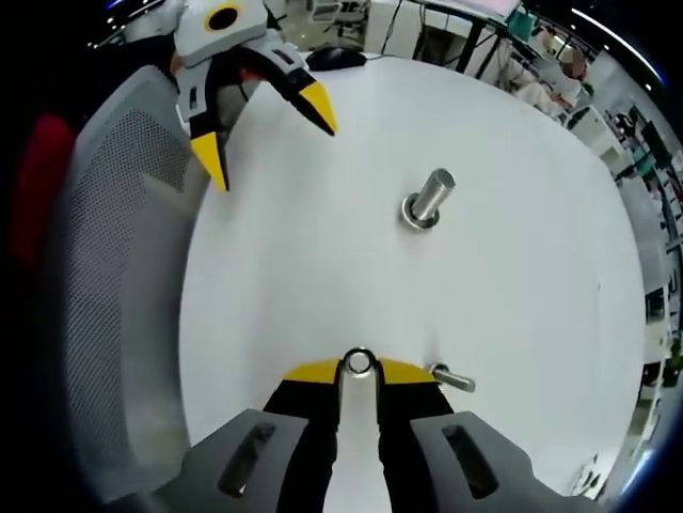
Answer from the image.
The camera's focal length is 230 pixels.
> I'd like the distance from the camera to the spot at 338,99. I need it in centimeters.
Estimated at 25.9 centimeters.
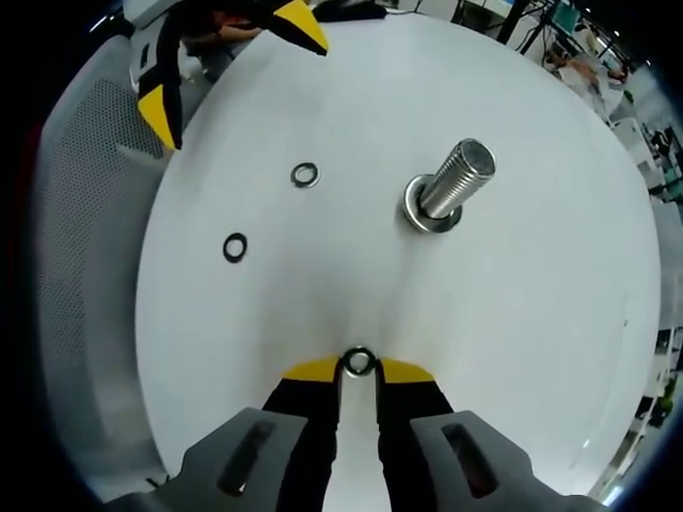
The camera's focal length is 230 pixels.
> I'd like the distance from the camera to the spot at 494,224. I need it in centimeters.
Estimated at 13.8 centimeters.
